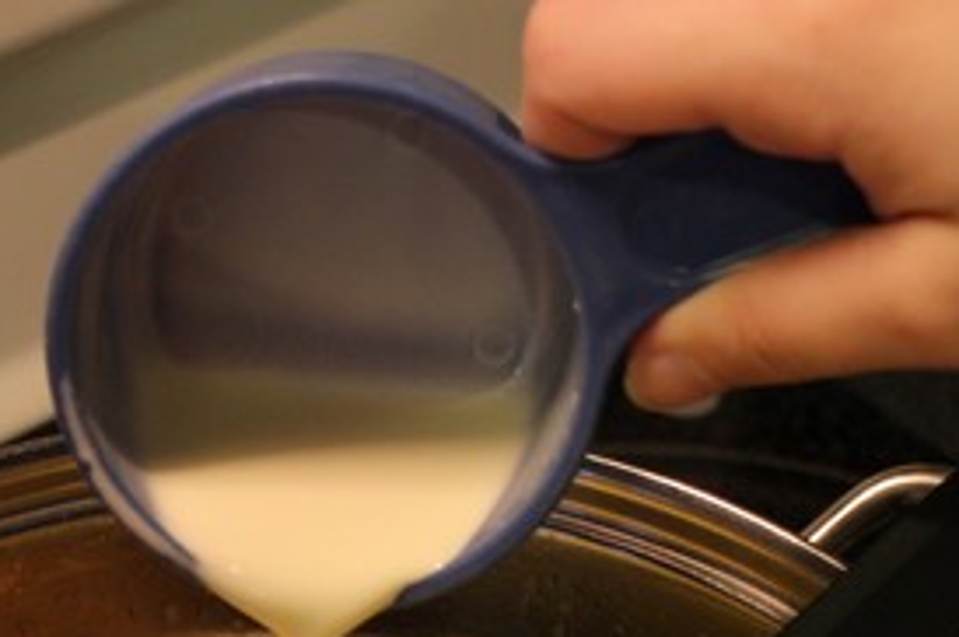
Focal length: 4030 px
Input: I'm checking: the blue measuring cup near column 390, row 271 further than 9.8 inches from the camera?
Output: Yes.
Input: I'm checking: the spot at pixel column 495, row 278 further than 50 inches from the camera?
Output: No.
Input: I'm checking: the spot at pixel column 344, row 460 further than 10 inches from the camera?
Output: Yes.
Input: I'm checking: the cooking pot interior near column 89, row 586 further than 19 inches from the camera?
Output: Yes.
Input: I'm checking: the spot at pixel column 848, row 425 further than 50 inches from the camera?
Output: No.
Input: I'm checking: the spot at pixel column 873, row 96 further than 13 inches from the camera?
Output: Yes.
